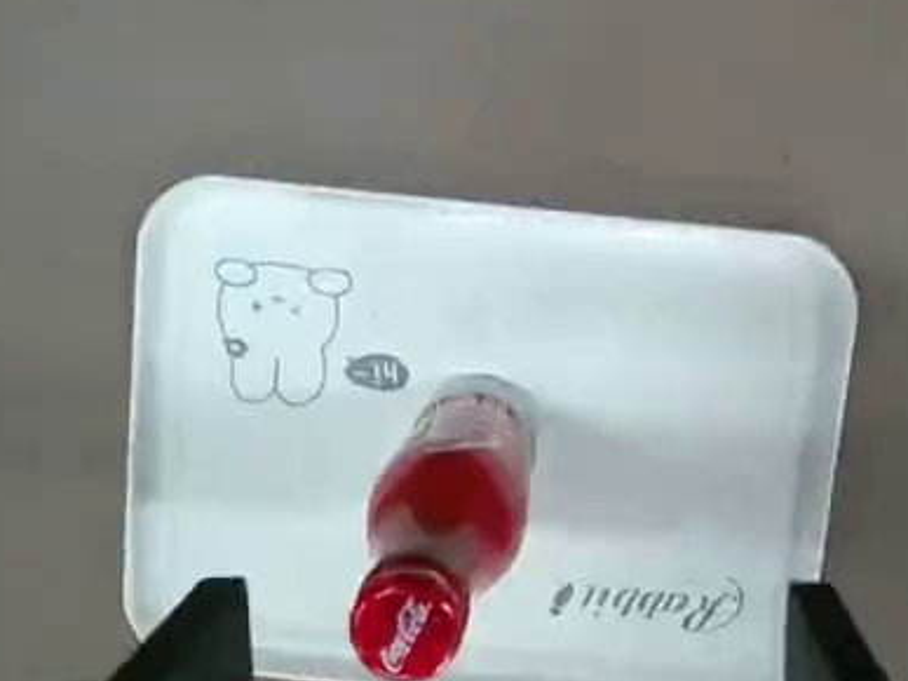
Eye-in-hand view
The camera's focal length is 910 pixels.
**Tell me the distance from the camera to the red cap at <409, 628>. Round it.**
22 cm.

**To center the gripper's aim on the red cap at <409, 628>, which vertical direction in the camera picture?**
Down.

**Do you need to move left to be aligned with the red cap at <409, 628>? Return a boolean.**
True

